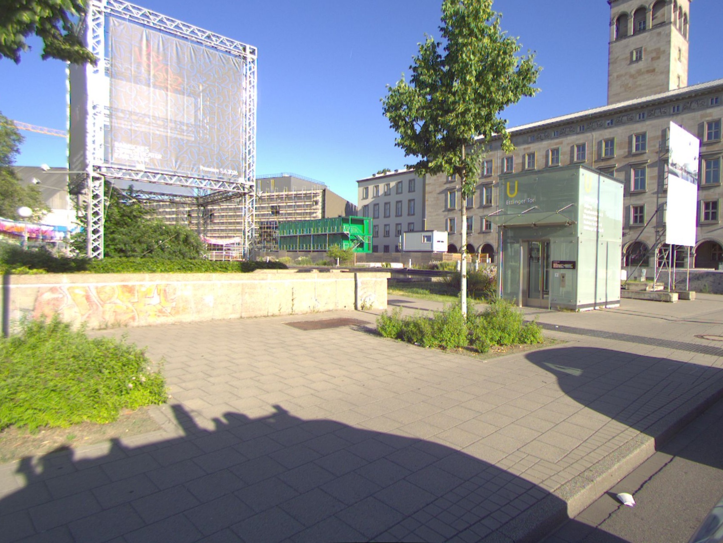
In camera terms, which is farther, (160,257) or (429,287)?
(429,287)

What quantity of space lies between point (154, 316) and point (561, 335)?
7.73 m

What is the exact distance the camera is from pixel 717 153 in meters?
45.5

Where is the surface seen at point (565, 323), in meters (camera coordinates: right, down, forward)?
(4.59, 1.13, 9.86)

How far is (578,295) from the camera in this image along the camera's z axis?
13.0m

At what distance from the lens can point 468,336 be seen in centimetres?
738

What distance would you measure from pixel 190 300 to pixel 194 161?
797 cm

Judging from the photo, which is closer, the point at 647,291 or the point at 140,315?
the point at 140,315

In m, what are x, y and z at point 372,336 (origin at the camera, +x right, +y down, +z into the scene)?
(0.20, 1.08, 7.77)

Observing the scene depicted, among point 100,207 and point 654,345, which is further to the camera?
point 100,207

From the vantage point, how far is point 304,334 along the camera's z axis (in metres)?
7.82

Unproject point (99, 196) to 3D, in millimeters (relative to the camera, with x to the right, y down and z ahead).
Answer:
(-8998, -2487, 15883)

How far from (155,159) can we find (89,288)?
792 cm

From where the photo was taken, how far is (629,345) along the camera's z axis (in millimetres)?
7613

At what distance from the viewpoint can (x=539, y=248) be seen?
48.9ft

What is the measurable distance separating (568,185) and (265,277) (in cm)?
934

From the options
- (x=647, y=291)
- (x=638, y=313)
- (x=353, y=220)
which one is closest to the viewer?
(x=638, y=313)

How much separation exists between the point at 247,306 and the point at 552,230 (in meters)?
9.43

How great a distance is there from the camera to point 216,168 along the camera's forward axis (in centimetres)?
1588

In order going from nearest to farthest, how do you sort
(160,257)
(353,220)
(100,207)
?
(100,207)
(160,257)
(353,220)

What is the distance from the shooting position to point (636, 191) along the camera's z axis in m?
51.5

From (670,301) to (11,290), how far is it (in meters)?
19.4

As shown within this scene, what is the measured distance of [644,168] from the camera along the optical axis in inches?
2020
